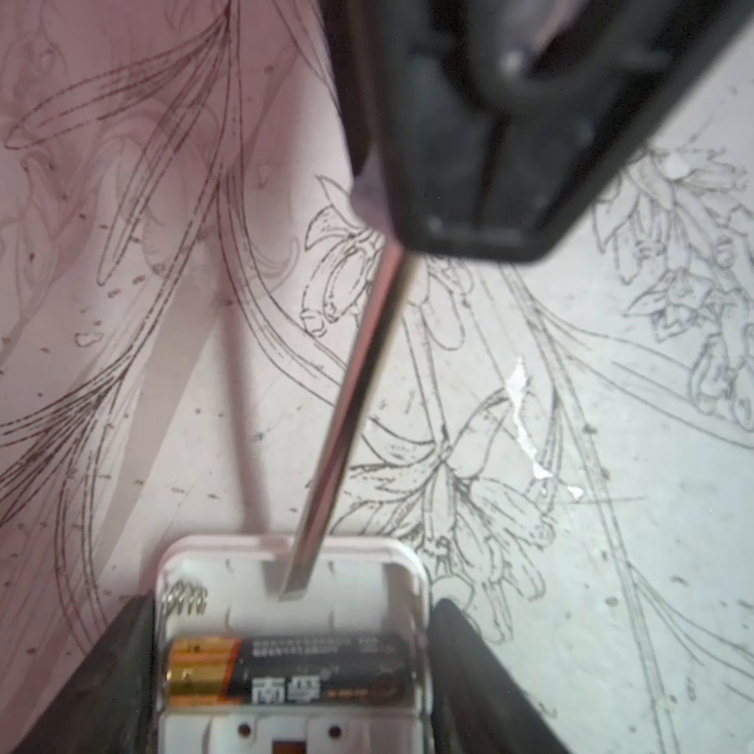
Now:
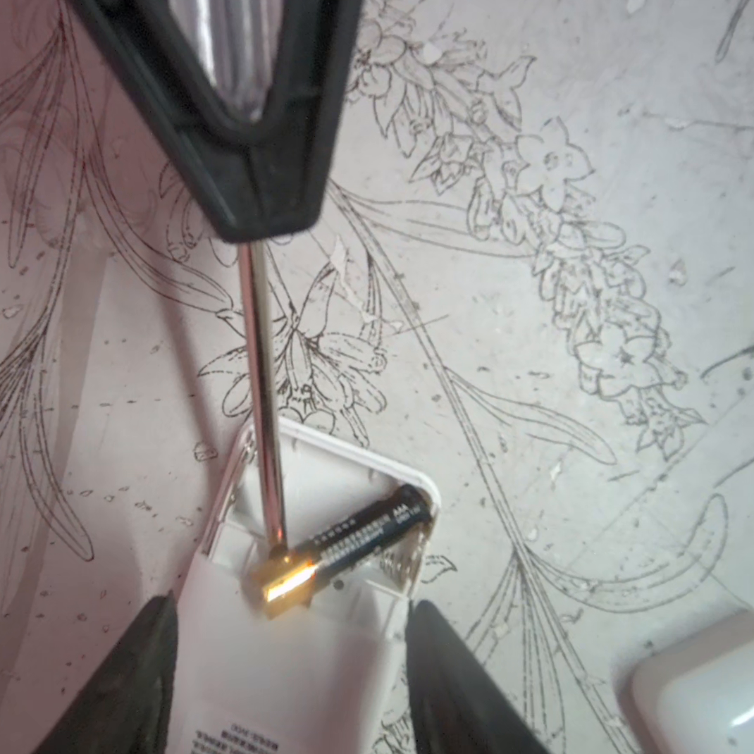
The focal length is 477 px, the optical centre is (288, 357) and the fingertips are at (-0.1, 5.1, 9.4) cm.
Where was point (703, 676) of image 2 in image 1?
out of view
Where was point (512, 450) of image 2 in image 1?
[701, 700]
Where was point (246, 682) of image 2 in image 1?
out of view
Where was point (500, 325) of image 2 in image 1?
[711, 529]
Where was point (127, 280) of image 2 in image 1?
[240, 340]
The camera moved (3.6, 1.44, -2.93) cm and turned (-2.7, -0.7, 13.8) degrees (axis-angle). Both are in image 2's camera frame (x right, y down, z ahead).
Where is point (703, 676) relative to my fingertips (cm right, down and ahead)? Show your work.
Match in image 1: out of view, so can't triangulate
Estimated depth ≈ 10.8 cm
Right of the camera ≈ 9.5 cm
Down from the camera ≈ 6.8 cm
Offset = (right, down, depth) − fingertips = (9.5, 6.8, 10.8) − (-0.1, 5.1, 9.4) = (9.6, 1.7, 1.4) cm
If I closed now, would that point be between the fingertips? no
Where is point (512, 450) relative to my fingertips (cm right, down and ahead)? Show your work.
Match in image 1: (701, 700)
Lens distortion: small
Corrected for the turn = (701, 700) rotated by (2.7, 0.7, -13.8) degrees = (766, 565)
Parallax in x = 766 − 512 = 254 px
Pixels from centre = 766 − 288 = 478 px
Depth = (focal length × move right − pixels from centre × move ahead) ÷ parallax = (477 × 3.6 − 478 × (-2.93)) ÷ 254 = (1717.2 − (-1400.54)) ÷ 254 = 3117.74 ÷ 254 = 12.3 cm
Right of the camera = (x − centre x) × depth ÷ focal length = (512 − 288) × 12.3 ÷ 477 = 5.8 cm
Down from the camera = (y − centre y) × depth ÷ focal length = (450 − 357) × 12.3 ÷ 477 = 2.4 cm
Offset = (right, down, depth) − fingertips = (5.8, 2.4, 12.3) − (-0.1, 5.1, 9.4) = (5.9, -2.7, 2.9) cm
If I closed now, would that point be between the fingertips? no
